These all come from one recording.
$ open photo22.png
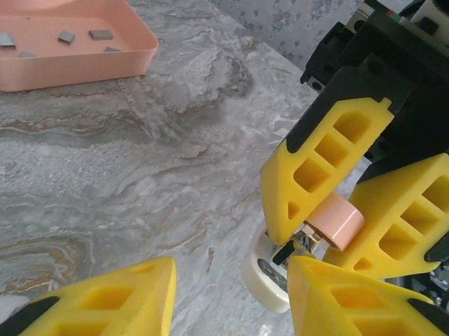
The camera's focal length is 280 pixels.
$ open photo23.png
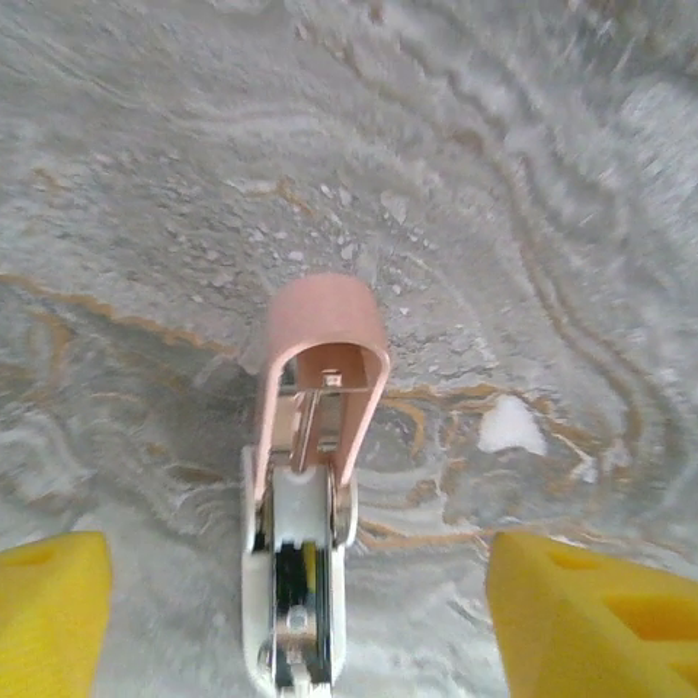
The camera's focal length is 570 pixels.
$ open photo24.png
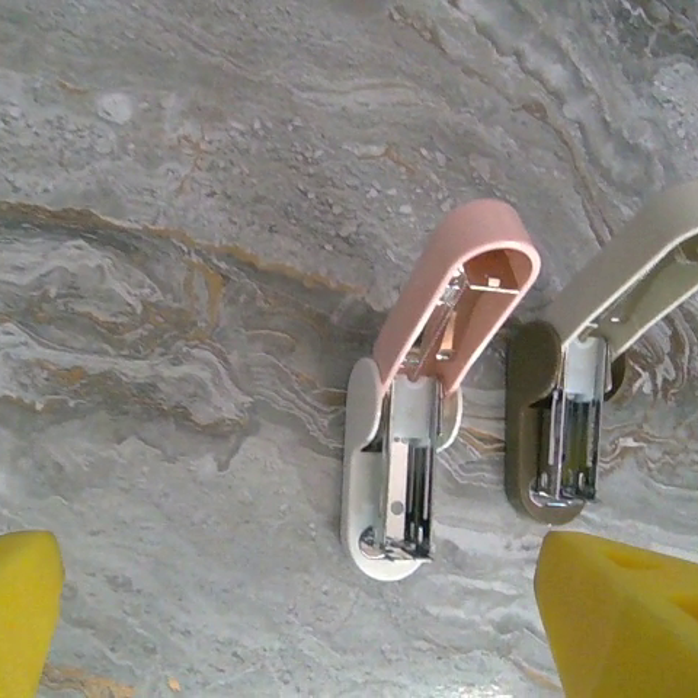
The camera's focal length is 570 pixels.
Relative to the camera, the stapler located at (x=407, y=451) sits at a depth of 16.7 cm.
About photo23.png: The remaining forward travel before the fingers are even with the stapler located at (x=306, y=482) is 4.2 cm.
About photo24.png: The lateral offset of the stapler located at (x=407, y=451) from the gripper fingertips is 3.2 cm to the right.
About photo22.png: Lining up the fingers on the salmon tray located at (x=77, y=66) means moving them 15.7 cm to the left and 4.6 cm up.
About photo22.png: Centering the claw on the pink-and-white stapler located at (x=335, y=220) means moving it 3.9 cm to the right and 1.0 cm up.
